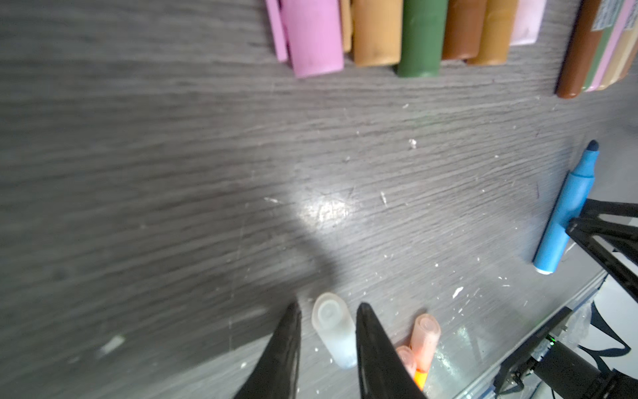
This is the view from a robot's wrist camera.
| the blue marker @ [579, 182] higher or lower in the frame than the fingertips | higher |
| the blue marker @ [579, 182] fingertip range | 22.6 cm |
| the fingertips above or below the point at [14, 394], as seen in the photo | above |
